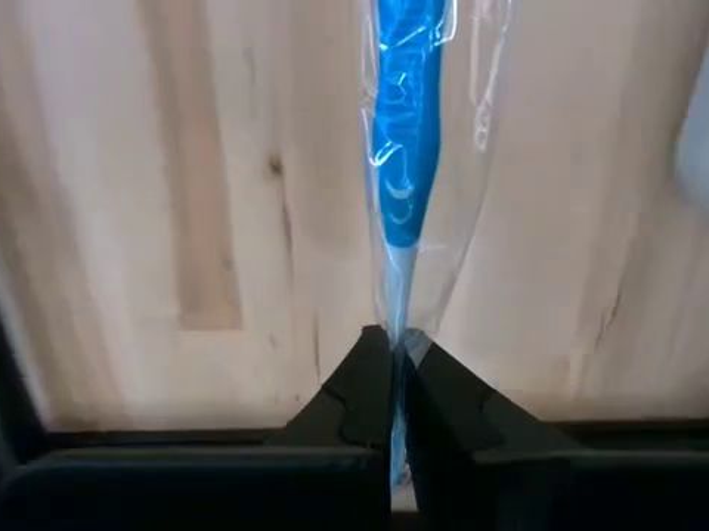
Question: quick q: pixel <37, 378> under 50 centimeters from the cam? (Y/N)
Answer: Y

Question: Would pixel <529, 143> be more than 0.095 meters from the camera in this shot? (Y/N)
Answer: Y

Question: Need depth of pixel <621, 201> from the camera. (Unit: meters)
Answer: That's 0.171 meters.

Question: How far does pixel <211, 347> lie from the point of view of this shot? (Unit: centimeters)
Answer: It's 19.6 centimeters away.

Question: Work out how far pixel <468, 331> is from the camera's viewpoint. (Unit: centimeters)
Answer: Pixel <468, 331> sits about 19.4 centimeters away.

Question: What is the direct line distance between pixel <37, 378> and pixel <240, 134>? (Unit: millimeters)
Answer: 138 millimeters

